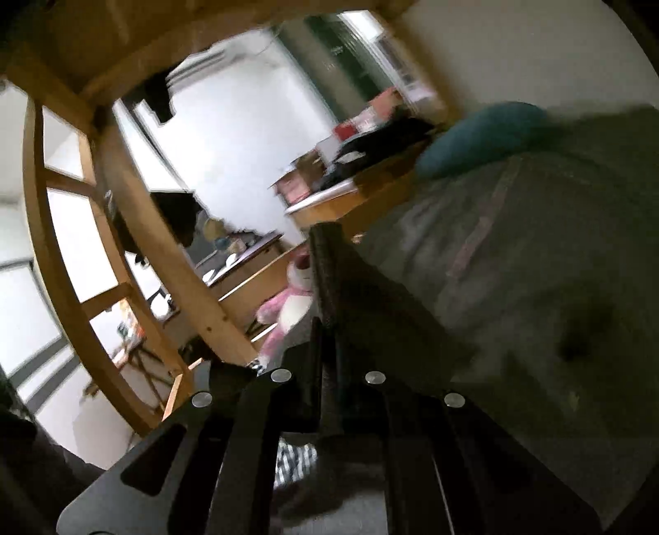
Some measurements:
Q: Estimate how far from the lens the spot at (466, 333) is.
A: Estimated at 29.6 cm.
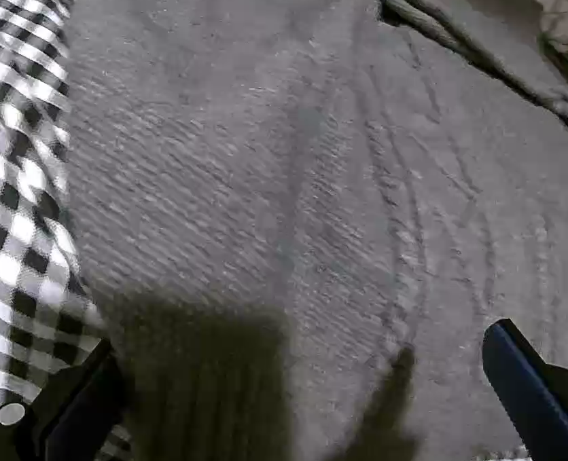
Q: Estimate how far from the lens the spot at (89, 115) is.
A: Estimated at 15.2 cm.
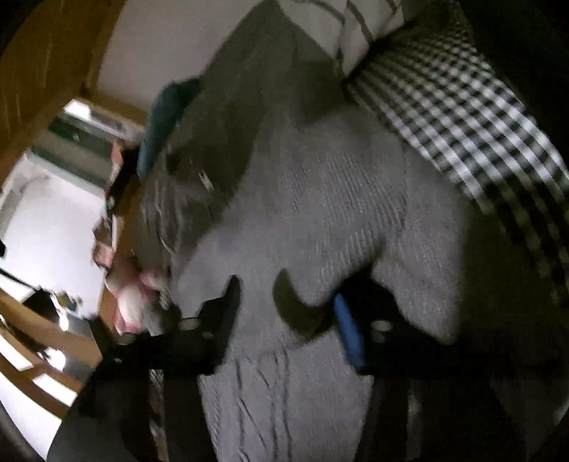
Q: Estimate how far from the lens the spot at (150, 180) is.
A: Estimated at 70.4 cm.
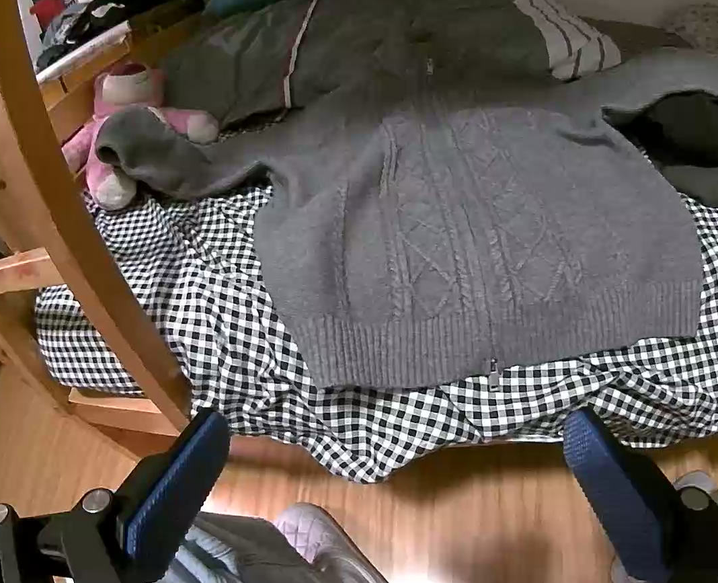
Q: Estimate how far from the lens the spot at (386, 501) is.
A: Estimated at 71.8 cm.
